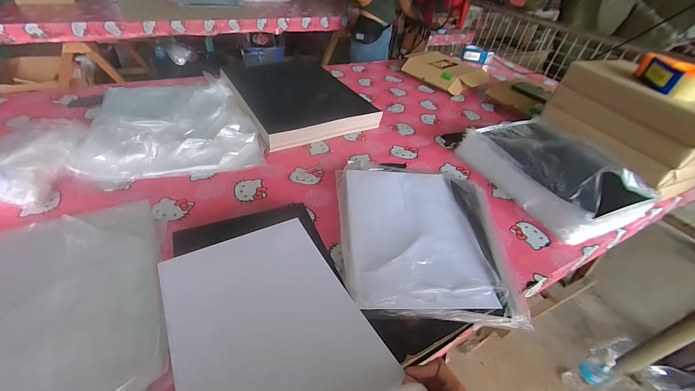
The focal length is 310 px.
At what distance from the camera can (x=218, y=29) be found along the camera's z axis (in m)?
2.038

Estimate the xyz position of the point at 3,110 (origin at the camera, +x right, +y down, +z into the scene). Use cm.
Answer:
(-103.1, -25.4, 91.8)

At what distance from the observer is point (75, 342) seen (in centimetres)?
45.2

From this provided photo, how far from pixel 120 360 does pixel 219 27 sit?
2158 millimetres

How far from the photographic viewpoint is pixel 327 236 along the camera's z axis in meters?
0.662

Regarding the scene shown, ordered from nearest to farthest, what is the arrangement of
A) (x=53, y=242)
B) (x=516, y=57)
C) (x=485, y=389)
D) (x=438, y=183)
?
1. (x=53, y=242)
2. (x=438, y=183)
3. (x=485, y=389)
4. (x=516, y=57)

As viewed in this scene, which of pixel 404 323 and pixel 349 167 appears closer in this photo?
pixel 404 323

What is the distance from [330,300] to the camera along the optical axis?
496 millimetres

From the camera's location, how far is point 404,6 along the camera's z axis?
2.202 meters

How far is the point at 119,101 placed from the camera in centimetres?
103.1

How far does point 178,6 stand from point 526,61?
7.940ft

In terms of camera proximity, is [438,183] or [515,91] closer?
[438,183]

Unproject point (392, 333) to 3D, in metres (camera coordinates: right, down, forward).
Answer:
(0.078, 0.235, 0.523)

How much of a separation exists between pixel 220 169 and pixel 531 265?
0.774 metres

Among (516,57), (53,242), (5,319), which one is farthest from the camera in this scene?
(516,57)

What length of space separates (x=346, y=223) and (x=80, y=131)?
690 mm

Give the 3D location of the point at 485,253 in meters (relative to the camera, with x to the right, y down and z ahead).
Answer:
(0.275, 0.115, 0.609)

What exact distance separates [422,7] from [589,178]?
182.7 centimetres

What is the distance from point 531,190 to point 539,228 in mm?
98

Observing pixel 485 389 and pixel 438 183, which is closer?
pixel 438 183

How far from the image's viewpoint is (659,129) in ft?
2.600

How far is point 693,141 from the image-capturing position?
0.725 meters

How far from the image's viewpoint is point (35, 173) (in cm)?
65.0
